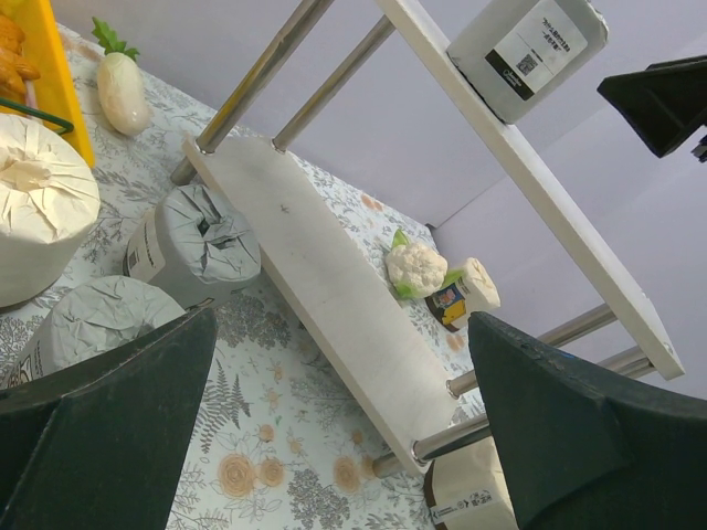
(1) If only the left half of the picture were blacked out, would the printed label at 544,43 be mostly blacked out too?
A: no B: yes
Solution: A
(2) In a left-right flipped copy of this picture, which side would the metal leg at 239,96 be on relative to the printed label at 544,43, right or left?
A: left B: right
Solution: B
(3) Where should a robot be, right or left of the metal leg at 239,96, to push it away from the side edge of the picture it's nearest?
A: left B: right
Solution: A
